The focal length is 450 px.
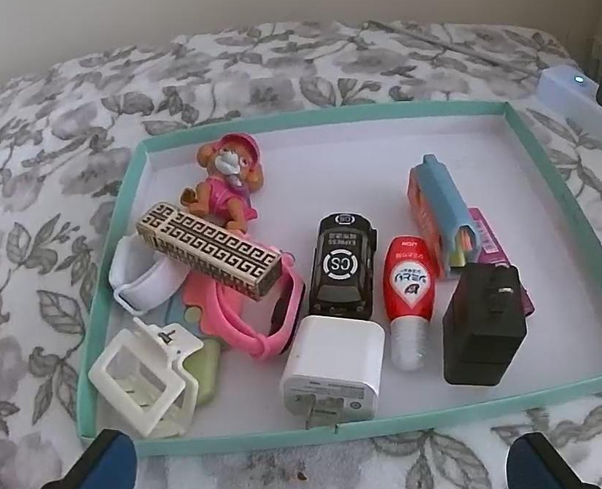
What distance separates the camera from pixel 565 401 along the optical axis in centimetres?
19.4

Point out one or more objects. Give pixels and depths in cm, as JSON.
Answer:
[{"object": "black charger", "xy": [481, 331], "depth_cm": 17.3}, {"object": "pink watch", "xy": [264, 318], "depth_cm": 24.3}, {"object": "gold patterned box", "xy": [210, 247], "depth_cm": 21.0}, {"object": "white charger", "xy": [332, 369], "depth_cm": 18.1}, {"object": "white clip", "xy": [143, 382], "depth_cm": 20.5}, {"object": "teal-rimmed shallow tray", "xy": [579, 224], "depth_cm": 24.3}]

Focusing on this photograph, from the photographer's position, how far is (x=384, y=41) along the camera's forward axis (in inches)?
18.43

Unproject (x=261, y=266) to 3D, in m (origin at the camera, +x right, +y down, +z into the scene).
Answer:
(-0.018, 0.010, 0.203)

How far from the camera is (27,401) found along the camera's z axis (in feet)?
0.74

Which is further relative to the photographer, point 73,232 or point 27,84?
point 27,84

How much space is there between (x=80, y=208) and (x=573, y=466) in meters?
0.38

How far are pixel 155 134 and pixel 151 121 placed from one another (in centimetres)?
2.8

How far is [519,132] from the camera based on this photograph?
308 mm

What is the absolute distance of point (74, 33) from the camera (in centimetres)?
56.6

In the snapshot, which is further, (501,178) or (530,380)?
(501,178)

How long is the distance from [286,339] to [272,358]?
1.9 cm

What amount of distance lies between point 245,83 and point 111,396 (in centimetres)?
30.7

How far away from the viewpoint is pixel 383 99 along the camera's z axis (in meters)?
0.38

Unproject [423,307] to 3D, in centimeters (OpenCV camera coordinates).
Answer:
(6.2, 3.1, 21.8)

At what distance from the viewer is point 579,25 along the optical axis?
0.50 meters

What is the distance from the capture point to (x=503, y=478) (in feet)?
0.57

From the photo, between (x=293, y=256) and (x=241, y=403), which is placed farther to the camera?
(x=293, y=256)
